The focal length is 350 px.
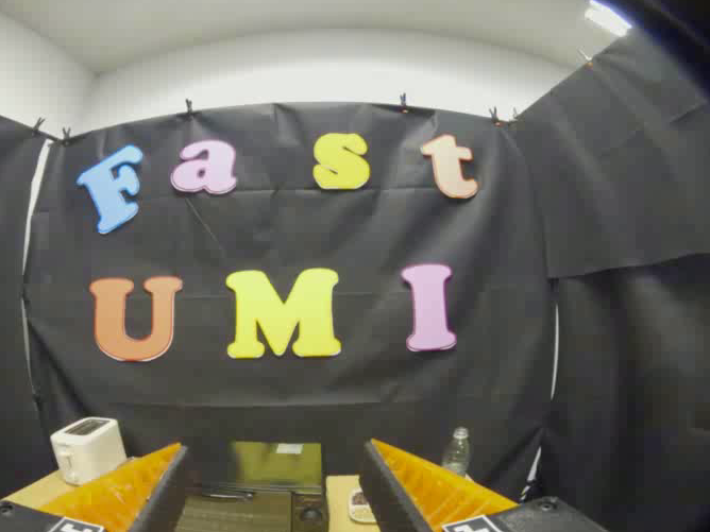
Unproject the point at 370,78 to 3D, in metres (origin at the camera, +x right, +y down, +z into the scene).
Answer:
(0.130, -0.951, 1.296)

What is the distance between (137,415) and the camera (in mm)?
781

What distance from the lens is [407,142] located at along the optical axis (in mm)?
1233

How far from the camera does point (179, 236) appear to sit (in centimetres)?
99.1

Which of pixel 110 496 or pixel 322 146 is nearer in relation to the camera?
pixel 110 496

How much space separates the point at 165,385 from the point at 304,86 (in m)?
1.40

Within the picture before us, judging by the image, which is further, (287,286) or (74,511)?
(287,286)

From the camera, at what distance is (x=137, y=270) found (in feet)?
2.97

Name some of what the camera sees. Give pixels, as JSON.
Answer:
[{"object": "small round dish", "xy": [360, 505]}]

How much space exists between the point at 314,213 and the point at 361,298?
348 millimetres

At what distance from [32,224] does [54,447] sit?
2.574 ft

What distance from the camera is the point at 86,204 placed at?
83.9 cm

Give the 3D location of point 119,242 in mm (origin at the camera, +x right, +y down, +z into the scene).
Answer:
(-730, -113, 891)

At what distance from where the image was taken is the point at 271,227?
3.526 feet

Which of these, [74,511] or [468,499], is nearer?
[74,511]

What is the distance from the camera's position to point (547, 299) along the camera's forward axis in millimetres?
1071

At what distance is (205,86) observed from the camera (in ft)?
3.88

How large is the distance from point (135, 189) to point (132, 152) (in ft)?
0.58
